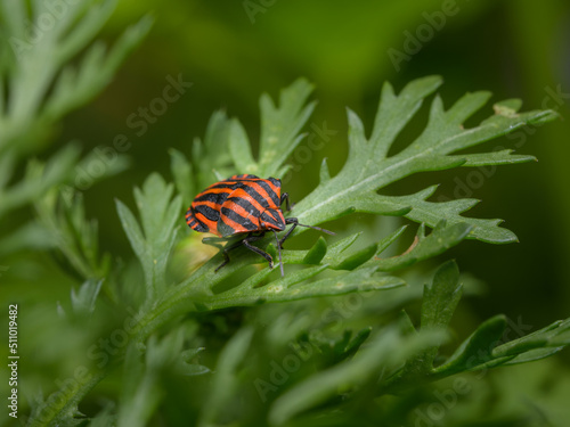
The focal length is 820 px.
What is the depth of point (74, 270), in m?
0.08
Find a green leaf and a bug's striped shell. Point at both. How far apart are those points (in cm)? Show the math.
Green leaf: pixel (415, 159), depth ~ 7.5 cm
Bug's striped shell: pixel (237, 206), depth ~ 7.6 cm
Difference in the image plane ~ 1.7 cm
Depth difference = 7.6 - 7.5 = 0.1 cm
Distance = sqrt(difference in the image plane**2 + depth difference**2) = sqrt(1.7**2 + 0.1**2) = 1.7 cm
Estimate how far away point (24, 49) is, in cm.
9.4
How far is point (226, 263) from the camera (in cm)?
7.3
